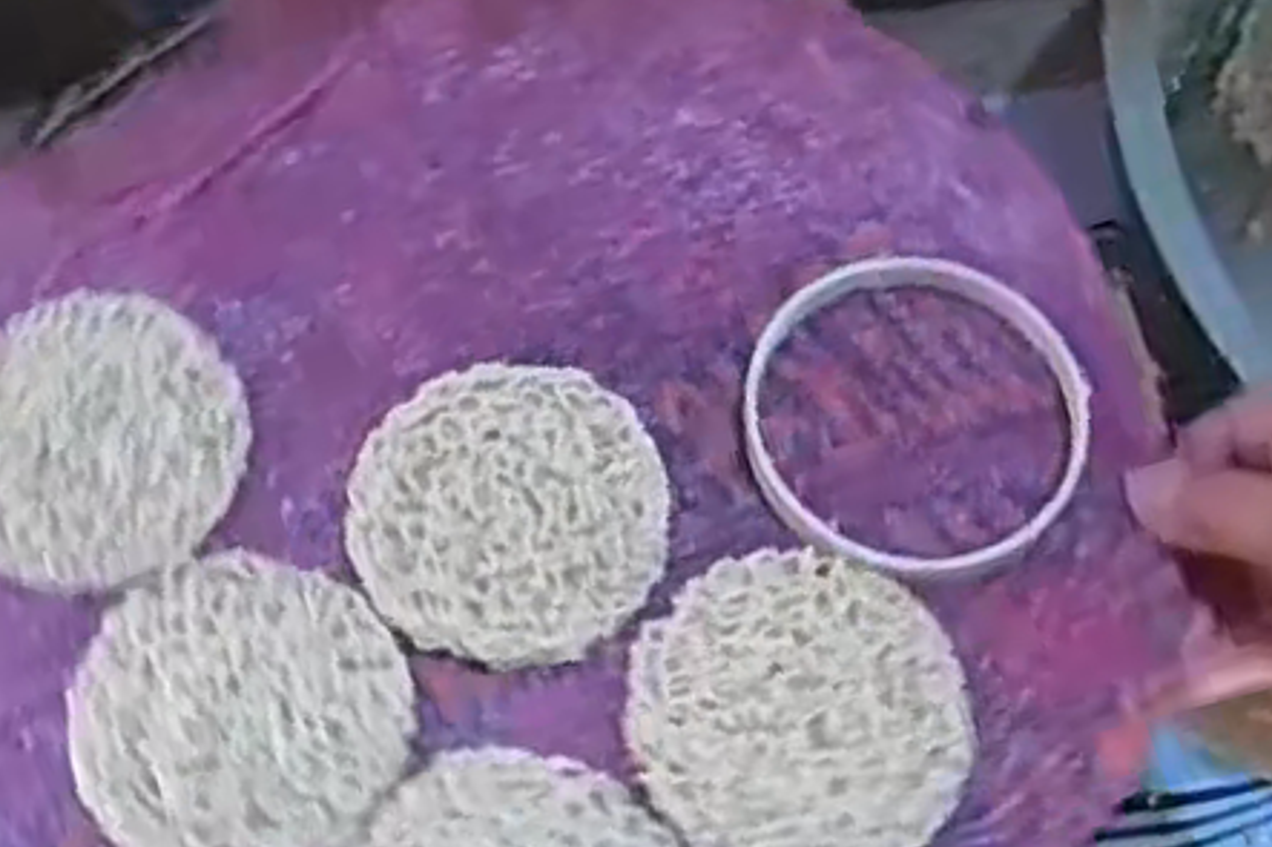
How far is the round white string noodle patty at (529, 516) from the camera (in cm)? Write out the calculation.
Edge pixels: (343, 516), (672, 516)
Physical size: about 8.4 cm
Size in the image = 672 - 343 = 329 px
Focal length: about 1740 px
Depth = focal length * physical size / size in the image = 1740 * 8.4 / 329 = 44.4 cm
